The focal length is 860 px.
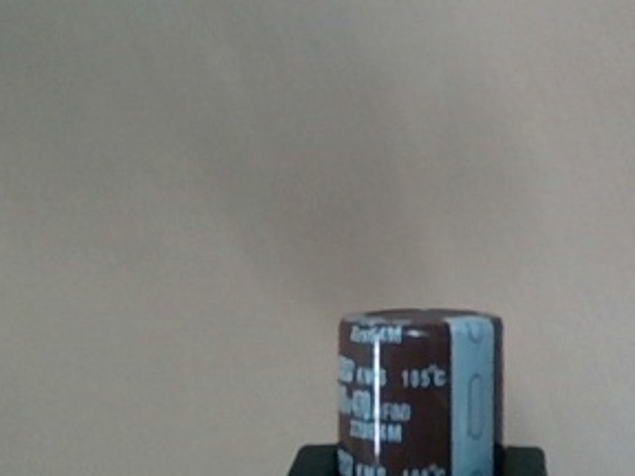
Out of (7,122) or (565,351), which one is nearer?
(565,351)

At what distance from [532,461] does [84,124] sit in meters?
0.156

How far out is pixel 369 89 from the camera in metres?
0.231

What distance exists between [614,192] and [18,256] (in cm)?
16.5

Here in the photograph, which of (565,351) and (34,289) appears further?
(34,289)

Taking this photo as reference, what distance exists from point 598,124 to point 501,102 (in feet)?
0.088

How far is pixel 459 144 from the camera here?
0.228 m

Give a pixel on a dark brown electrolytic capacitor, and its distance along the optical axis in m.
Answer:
(417,439), 0.138 m

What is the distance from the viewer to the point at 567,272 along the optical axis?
8.89 inches

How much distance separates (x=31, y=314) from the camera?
0.838ft

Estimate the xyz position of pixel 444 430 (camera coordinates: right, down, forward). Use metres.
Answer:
(0.021, 0.031, 0.138)

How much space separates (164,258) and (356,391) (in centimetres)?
11.5

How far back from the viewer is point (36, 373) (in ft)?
0.844

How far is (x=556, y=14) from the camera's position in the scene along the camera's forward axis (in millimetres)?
219

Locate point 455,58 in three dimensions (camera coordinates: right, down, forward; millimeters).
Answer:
(37, -48, 225)

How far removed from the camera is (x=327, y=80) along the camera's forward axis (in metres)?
0.233

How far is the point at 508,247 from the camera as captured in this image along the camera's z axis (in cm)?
22.8

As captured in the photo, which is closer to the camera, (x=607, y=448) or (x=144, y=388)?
(x=607, y=448)
